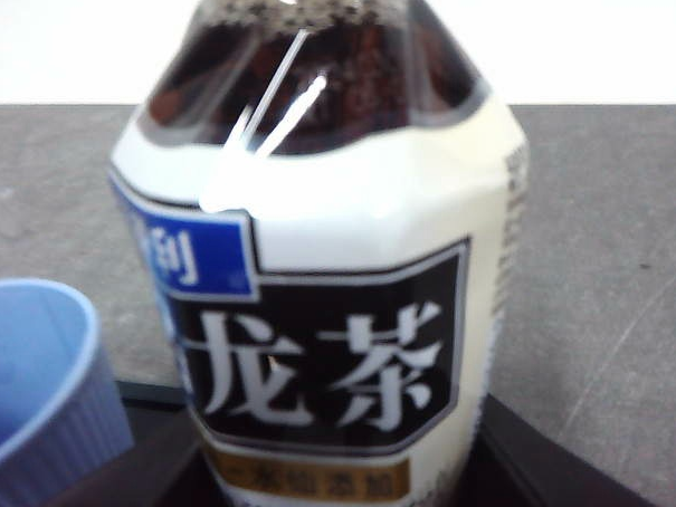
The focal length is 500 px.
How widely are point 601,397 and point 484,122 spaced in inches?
8.88

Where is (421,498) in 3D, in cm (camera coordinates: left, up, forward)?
(-1.2, -3.6, 7.4)

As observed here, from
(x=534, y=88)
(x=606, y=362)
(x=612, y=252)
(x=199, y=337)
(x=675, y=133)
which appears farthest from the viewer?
(x=534, y=88)

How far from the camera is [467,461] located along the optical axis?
8.9 cm

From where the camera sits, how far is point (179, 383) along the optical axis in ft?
0.882

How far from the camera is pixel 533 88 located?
0.531 m

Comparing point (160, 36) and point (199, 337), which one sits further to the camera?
point (160, 36)

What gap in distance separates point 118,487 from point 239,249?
43 millimetres

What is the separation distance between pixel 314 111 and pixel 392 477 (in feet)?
0.159

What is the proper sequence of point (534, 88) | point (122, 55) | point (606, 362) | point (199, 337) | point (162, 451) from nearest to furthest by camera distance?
point (199, 337) → point (162, 451) → point (606, 362) → point (534, 88) → point (122, 55)

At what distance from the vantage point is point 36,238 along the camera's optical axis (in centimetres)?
39.6

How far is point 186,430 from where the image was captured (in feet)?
0.283

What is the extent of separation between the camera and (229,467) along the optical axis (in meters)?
0.071

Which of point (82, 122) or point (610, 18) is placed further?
point (82, 122)

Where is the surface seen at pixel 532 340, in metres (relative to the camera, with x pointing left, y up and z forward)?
(-0.106, -0.047, 0.274)

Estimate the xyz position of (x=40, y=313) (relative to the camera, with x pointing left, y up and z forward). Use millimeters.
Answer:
(96, -19, 164)

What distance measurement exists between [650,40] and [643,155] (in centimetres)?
13.1

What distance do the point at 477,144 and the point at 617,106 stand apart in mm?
572

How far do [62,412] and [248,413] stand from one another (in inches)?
3.29

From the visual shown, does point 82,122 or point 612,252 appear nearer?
point 612,252

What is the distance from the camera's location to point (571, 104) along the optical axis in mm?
540

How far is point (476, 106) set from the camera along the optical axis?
0.064 metres

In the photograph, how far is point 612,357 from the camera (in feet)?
0.855
